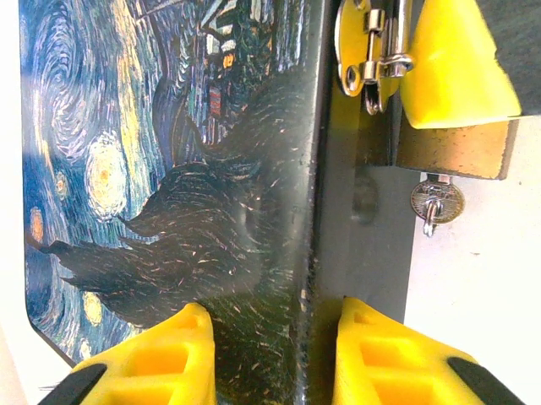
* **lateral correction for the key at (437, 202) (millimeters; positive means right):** +59
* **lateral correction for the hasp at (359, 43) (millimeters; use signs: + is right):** +14
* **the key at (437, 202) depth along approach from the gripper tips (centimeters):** 4.0
